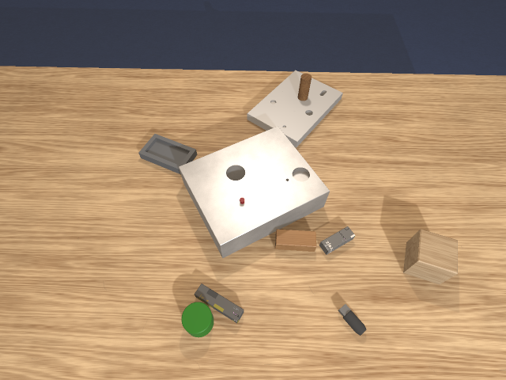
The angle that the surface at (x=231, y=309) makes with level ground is 0°.
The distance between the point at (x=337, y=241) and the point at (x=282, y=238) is 8.6cm.
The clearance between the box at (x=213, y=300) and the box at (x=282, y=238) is 10.6cm.
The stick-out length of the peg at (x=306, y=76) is 5.2cm.
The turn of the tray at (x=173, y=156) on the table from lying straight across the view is 25°.
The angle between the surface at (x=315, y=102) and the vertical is 90°.
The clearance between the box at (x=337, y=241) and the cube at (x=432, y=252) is 8.2cm.
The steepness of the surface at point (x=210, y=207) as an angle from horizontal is 0°.
